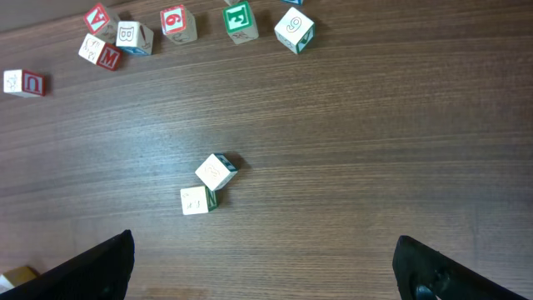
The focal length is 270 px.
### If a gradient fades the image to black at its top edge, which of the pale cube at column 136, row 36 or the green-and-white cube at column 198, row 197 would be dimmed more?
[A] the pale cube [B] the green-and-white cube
A

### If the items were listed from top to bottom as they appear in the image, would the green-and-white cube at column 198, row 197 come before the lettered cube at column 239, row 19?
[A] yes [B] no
B

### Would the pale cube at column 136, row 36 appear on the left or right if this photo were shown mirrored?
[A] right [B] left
A

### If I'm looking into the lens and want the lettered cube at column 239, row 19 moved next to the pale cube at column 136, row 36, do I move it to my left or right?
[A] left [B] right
B

